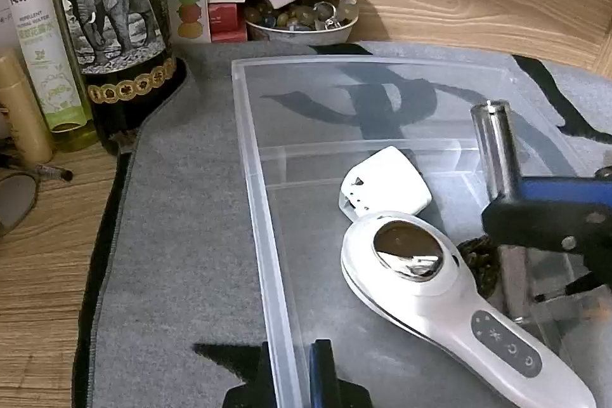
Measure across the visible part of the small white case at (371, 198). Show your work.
Real span ≈ 4.4 cm
Opposite edges: (345, 215), (417, 170)
Apparent span = √((417 − 345)² + (215 − 170)²) = 85 px
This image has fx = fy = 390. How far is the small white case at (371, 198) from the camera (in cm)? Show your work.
Distance = focal length × real span ÷ apparent span = 390 × 4.4 ÷ 85 = 20.2 cm
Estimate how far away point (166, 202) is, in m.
0.220
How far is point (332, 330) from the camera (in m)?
0.181
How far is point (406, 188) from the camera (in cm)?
18.6
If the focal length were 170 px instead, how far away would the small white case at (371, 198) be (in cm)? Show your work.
Distance = focal length × real span ÷ apparent span = 170 × 4.4 ÷ 85 = 8.8 cm
